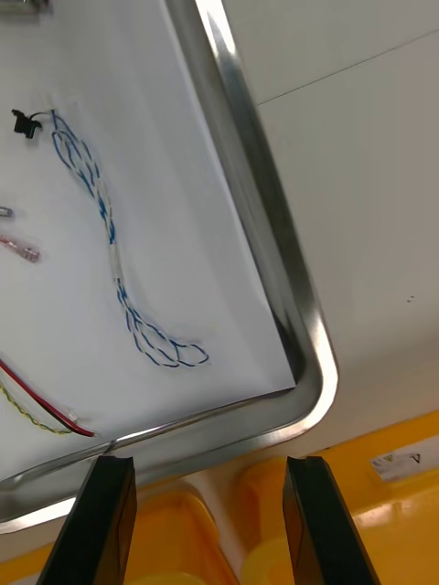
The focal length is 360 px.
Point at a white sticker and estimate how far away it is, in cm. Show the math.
Location: (402, 461)
Endpoints: (403, 447), (413, 476)
Span in pixels = √((413 - 403)² + (476 - 447)²) = 31 px
True span ≈ 1.9 cm
Distance = focal length · true span / span in pixels = 360 · 1.9 / 31 = 22.1 cm
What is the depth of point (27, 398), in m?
0.232
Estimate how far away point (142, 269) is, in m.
0.213
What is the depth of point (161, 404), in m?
0.236
